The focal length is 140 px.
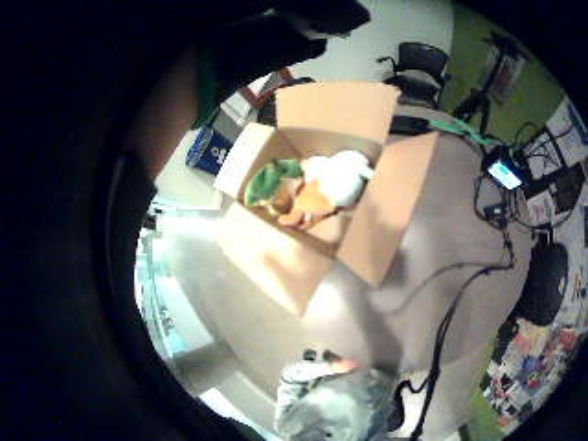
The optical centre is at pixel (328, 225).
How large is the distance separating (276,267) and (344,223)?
186 mm

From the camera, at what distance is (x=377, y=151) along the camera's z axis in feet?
0.771

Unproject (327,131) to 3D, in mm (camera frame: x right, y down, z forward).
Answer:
(-3, -192, 249)

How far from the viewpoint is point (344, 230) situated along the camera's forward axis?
13.17 inches

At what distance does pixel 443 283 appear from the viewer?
0.874 feet

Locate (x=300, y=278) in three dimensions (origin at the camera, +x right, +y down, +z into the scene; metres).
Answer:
(-0.047, 0.087, 0.217)

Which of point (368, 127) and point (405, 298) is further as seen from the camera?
point (405, 298)

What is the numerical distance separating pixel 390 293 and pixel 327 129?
0.400 meters

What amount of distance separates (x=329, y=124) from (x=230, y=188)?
281mm

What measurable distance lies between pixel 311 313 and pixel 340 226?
0.270 metres

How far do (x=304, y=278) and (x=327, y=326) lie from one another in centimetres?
24.7

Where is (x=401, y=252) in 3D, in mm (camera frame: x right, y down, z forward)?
(175, 67, 310)

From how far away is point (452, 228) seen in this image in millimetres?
276

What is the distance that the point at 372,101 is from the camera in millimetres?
169

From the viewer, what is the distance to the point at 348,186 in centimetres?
26.9

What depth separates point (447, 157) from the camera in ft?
0.961

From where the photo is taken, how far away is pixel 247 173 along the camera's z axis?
295 mm

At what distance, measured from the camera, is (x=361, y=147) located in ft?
0.816

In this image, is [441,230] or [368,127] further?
[441,230]

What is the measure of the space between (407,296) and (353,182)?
30.3 centimetres
